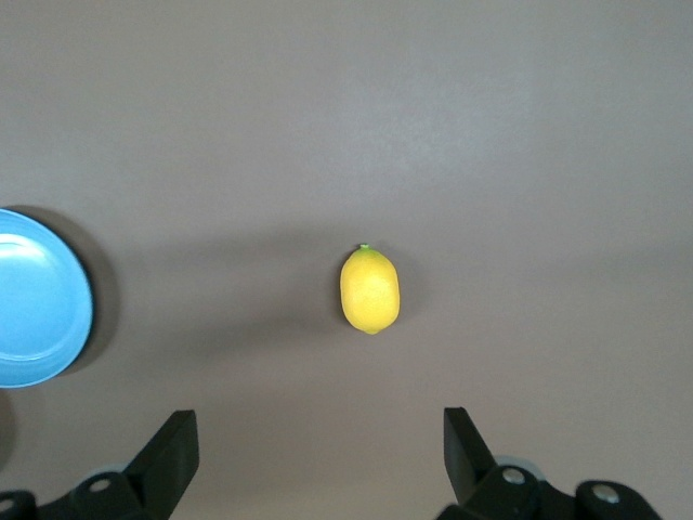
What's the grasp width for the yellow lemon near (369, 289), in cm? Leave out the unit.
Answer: 6.2
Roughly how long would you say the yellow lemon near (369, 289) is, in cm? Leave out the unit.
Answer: 9.3
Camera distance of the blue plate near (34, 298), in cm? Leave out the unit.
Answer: 46.3
